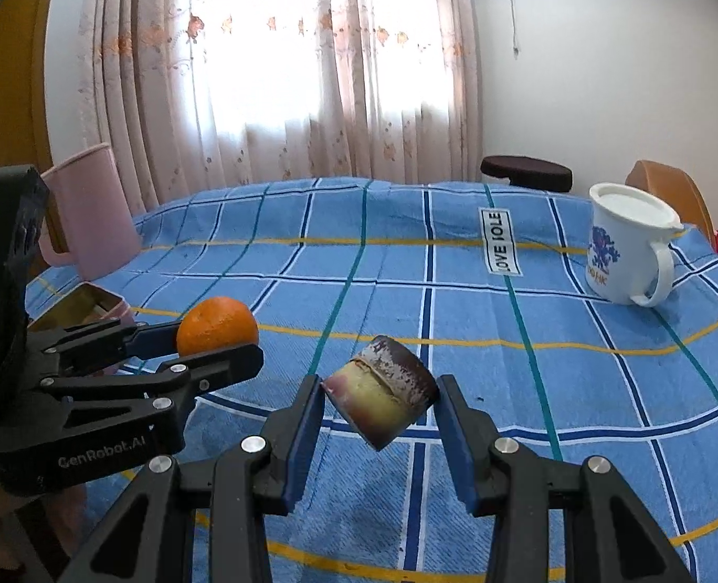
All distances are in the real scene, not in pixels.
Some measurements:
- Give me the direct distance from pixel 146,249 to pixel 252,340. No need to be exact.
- 18 inches
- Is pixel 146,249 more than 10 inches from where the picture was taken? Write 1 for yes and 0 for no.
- 1
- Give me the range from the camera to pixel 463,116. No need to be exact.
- 75 inches
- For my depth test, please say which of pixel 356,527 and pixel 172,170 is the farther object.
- pixel 172,170
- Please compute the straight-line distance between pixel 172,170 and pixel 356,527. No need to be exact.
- 47 inches
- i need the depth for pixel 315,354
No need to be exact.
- 9 inches
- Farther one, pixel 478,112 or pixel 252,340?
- pixel 478,112
